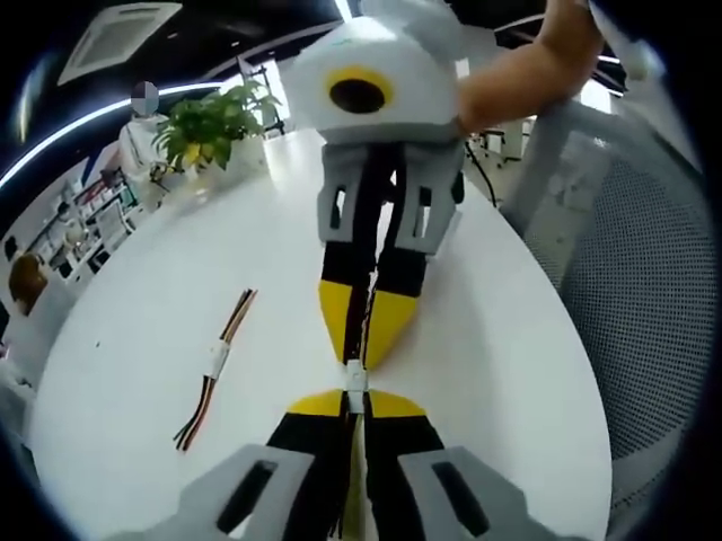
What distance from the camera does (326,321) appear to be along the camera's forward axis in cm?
13.2

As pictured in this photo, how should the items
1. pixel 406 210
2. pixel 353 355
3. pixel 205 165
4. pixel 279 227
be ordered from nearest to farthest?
pixel 406 210
pixel 353 355
pixel 279 227
pixel 205 165

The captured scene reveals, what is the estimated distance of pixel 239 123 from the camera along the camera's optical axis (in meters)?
0.477

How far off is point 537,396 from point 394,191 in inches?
6.26

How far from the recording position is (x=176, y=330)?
0.193 meters

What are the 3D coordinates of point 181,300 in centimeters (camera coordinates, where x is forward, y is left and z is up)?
(22.9, 21.2, -2.3)

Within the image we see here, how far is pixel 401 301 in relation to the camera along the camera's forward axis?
11.5 cm

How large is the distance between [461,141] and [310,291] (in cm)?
16.0

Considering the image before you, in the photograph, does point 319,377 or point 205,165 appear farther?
point 205,165

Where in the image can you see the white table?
(135,339)

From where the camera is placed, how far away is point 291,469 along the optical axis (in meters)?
0.046

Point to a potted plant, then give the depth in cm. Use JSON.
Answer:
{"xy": [213, 124], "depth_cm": 42.7}

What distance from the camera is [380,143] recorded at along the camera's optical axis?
0.376 ft

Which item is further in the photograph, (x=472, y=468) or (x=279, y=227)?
(x=279, y=227)

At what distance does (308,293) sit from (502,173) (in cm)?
304.9

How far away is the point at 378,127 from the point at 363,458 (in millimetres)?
169

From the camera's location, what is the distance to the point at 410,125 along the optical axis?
92 mm

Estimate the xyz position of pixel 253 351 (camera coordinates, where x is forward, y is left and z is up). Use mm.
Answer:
(164, 79, -53)

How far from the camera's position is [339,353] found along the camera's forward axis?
0.133m
